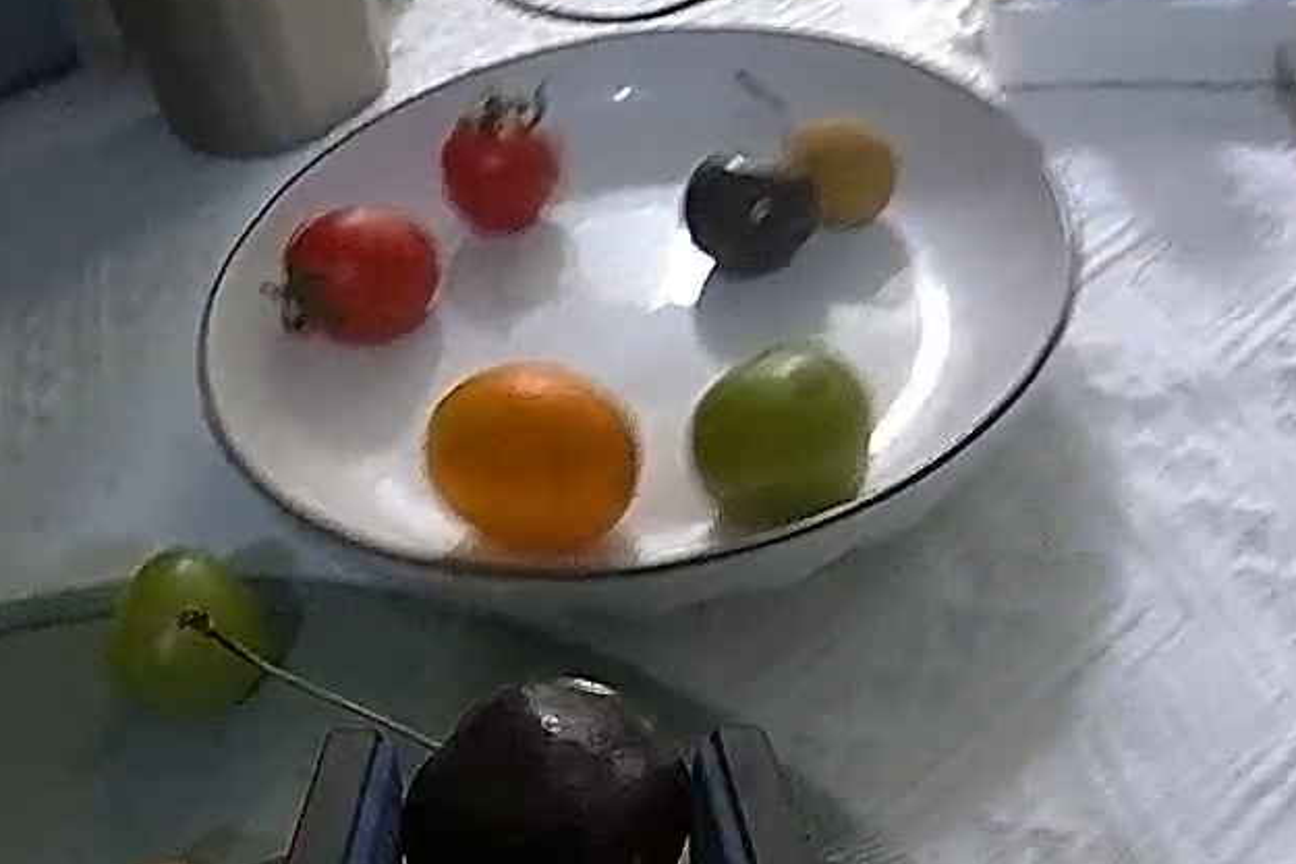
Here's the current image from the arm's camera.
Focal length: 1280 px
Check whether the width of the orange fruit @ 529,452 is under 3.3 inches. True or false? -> True.
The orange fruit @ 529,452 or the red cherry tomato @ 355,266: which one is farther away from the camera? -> The red cherry tomato.
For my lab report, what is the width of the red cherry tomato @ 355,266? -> 1.3 inches.
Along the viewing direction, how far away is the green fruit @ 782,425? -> 8.0 inches.
